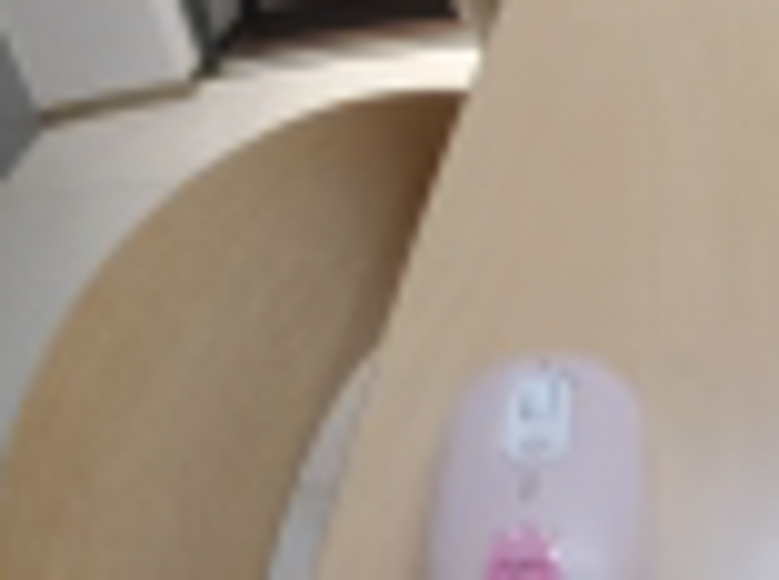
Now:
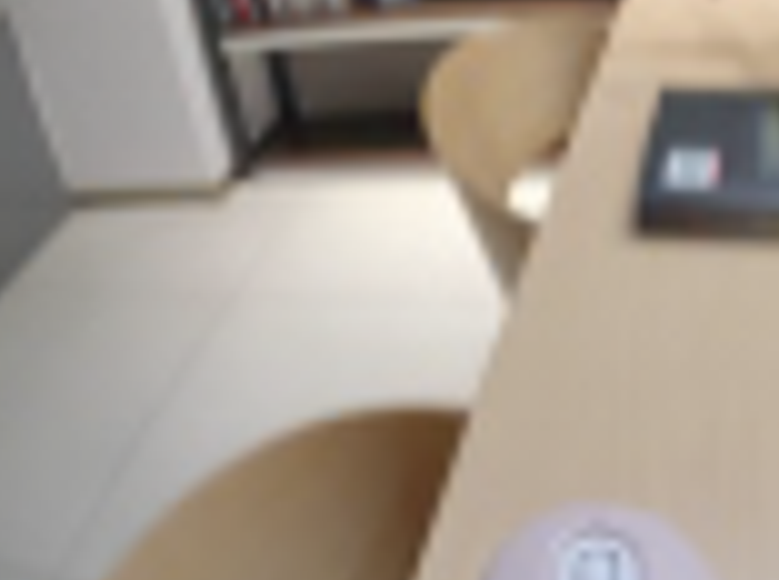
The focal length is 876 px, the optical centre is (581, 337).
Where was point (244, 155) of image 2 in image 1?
[210, 50]
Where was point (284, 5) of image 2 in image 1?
out of view
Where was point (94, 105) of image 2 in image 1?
[58, 18]
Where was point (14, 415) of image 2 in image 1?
[0, 323]
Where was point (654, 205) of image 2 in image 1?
out of view
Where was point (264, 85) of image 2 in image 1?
out of view
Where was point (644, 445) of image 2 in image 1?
[649, 69]
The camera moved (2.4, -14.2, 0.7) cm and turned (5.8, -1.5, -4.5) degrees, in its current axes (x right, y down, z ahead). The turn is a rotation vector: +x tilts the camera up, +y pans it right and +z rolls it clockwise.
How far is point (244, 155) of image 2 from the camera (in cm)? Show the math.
In image 1: (210, 50)
Lens distortion: too large to triangulate
Depth by eye ≈ 232.5 cm
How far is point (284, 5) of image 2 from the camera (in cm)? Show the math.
In image 1: out of view, so can't triangulate
Depth by eye ≈ 207.6 cm
